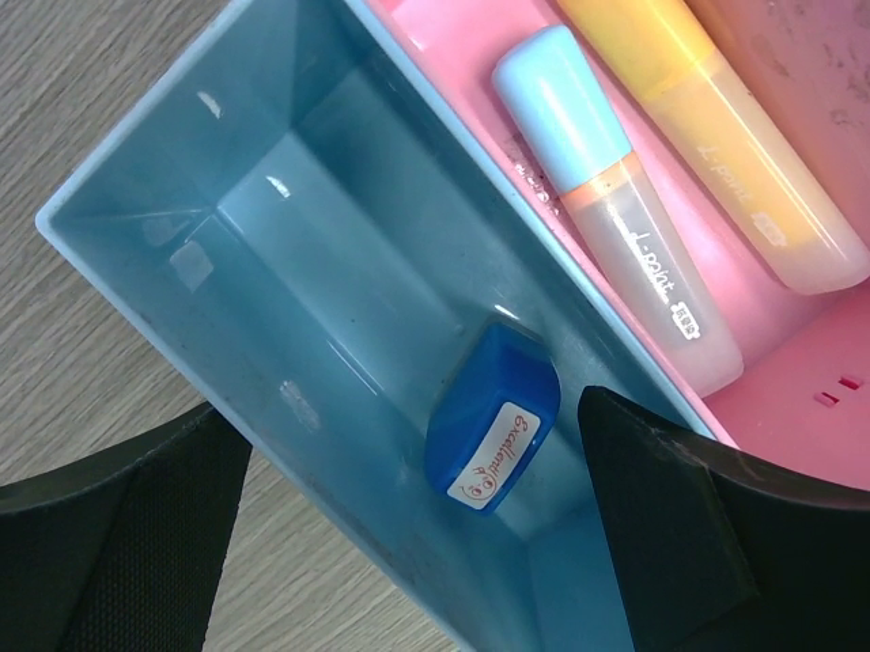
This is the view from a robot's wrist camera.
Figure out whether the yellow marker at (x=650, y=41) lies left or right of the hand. Right
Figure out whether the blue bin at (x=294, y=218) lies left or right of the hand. Left
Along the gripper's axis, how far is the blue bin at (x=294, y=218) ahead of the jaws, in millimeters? 52 mm
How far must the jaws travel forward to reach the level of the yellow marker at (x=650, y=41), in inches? 2.4 in
